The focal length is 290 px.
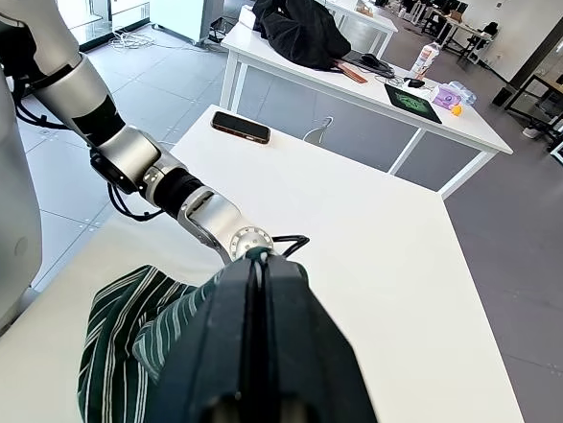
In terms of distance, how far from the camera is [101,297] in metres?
0.34

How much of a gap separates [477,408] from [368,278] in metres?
0.23

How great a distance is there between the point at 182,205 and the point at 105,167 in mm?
99

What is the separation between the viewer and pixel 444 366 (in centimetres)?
44.1

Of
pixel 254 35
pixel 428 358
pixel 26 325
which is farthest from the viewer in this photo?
pixel 254 35

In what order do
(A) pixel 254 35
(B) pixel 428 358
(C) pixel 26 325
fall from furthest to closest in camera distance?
(A) pixel 254 35, (B) pixel 428 358, (C) pixel 26 325

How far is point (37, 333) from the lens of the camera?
11.85 inches

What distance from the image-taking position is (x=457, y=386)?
1.391 ft

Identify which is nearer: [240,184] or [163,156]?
[163,156]

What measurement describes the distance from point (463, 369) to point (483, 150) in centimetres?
91.7

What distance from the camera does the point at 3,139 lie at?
247mm

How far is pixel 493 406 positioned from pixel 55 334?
1.935ft

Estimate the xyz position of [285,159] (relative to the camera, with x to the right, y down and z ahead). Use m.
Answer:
(0.008, -0.120, 0.686)

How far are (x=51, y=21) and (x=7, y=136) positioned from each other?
10.9cm

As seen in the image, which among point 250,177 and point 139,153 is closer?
point 139,153

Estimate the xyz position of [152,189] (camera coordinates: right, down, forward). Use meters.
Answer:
(-0.149, -0.025, 0.333)

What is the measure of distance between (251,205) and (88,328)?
31.8cm

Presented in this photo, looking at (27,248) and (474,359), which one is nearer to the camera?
(27,248)

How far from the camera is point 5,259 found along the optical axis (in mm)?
274

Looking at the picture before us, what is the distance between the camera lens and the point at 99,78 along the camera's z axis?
1.015 ft

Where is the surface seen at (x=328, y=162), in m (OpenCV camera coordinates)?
(0.115, -0.120, 0.731)

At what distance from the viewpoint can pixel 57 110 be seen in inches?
11.49

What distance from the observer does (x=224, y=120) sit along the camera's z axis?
2.298 ft
